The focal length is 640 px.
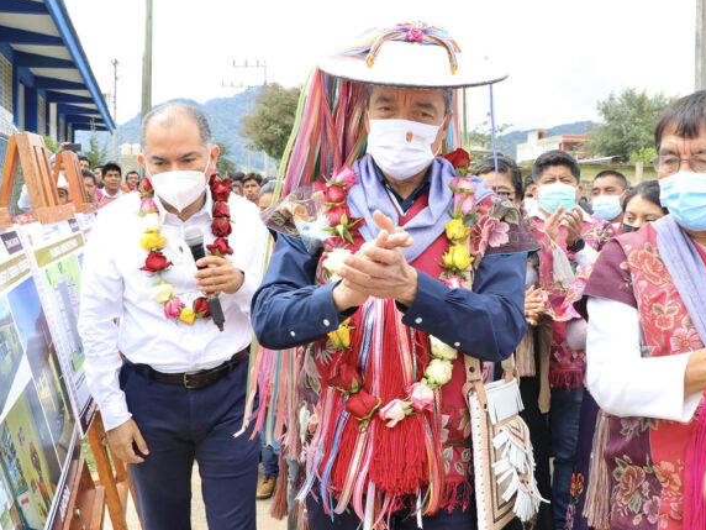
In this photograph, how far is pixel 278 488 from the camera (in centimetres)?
236

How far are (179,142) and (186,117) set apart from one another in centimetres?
12

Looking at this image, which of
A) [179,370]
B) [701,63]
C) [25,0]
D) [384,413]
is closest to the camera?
[384,413]

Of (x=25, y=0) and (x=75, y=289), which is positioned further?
(x=25, y=0)

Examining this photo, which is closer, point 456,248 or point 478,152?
point 456,248

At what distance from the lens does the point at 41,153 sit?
125 inches

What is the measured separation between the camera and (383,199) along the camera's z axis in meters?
1.84

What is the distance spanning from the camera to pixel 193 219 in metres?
2.61

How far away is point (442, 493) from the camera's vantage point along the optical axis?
173cm

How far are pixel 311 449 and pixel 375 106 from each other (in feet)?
3.29

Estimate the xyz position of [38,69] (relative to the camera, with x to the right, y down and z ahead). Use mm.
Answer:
(-8916, -5533, 18006)

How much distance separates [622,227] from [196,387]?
2.64 metres

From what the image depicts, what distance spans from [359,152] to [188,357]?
1023mm

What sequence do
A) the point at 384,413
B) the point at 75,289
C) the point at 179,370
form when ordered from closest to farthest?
the point at 384,413, the point at 179,370, the point at 75,289

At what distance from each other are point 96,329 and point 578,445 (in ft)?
6.95

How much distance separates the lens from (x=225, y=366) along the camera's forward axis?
250cm

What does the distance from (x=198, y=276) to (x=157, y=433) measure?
0.62 meters

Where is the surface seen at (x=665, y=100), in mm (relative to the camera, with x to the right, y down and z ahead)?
(22569, -11845, 47112)

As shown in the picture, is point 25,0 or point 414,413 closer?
point 414,413

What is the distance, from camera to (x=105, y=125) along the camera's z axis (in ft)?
99.5

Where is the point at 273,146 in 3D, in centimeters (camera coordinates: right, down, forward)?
(-348, -516, 2790)

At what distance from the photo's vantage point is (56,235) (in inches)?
117

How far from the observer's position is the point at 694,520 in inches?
64.1
